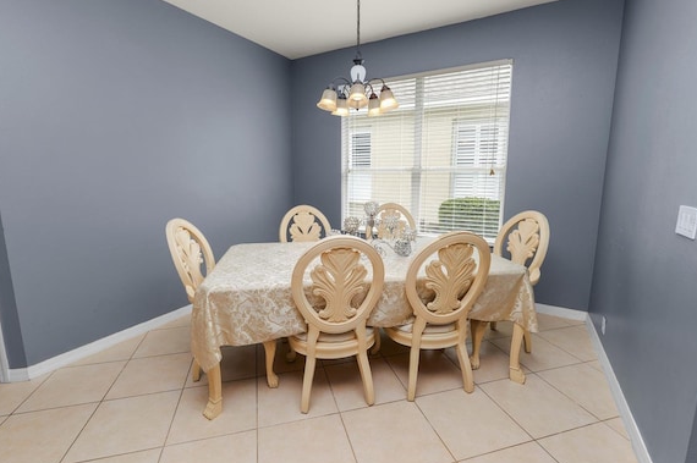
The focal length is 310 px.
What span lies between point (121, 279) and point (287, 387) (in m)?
1.56

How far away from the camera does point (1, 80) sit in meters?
1.66

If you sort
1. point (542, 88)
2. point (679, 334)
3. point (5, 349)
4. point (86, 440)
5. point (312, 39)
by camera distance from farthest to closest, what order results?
point (312, 39) → point (542, 88) → point (5, 349) → point (86, 440) → point (679, 334)

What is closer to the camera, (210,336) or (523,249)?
(210,336)

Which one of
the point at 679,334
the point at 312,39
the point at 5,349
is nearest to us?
the point at 679,334

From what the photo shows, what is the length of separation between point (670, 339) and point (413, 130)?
2.55 metres

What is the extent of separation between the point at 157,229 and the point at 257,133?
1.47m

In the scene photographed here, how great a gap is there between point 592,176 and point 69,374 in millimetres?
4072

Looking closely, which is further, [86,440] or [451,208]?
[451,208]

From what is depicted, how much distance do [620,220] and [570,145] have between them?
34.0 inches

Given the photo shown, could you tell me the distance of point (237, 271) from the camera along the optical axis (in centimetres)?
172

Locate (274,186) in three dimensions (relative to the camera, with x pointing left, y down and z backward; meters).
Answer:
(0.90, -0.55, -3.66)

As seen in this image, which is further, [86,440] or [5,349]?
[5,349]

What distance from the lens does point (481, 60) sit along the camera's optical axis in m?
2.75

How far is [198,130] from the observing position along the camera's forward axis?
275 centimetres

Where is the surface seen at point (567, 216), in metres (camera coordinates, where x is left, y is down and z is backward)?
(-1.88, -0.13, -2.65)

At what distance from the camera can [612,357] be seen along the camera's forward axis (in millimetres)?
1929

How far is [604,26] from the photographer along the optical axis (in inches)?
91.8

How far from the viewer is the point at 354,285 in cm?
152

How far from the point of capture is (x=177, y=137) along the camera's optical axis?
8.50 feet

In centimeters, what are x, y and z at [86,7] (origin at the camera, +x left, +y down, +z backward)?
(175, -150, -196)

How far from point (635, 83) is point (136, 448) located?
3.41 metres

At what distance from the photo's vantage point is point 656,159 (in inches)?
59.6
